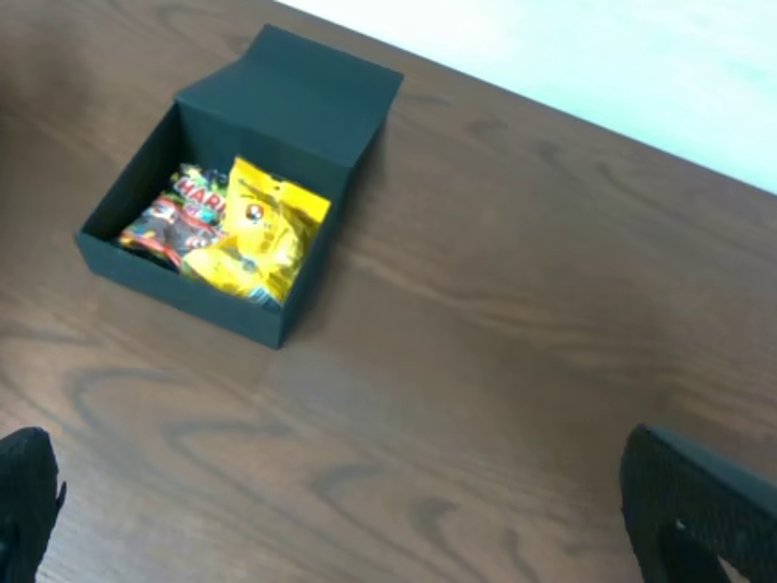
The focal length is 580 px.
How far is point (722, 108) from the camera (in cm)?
70.7
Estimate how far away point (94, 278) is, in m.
0.571
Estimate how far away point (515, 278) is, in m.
0.638
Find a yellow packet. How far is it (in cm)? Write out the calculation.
Location: (273, 214)
Edges: (224, 220), (303, 259)
Size in the image = sqrt((303 - 224)^2 + (259 - 220)^2) = 88 px
Real size: about 8.7 cm
Depth = focal length * real size / size in the image = 580 * 8.7 / 88 = 57.3 cm
